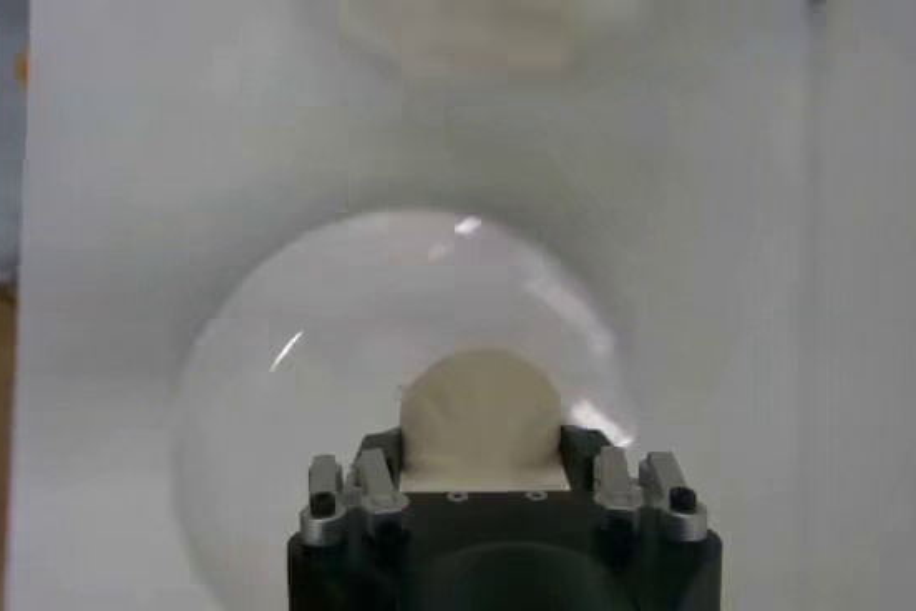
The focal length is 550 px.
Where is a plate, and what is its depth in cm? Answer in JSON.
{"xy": [281, 400], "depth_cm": 36.0}
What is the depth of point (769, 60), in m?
0.46
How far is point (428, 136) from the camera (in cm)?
39.0
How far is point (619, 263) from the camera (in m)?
0.43
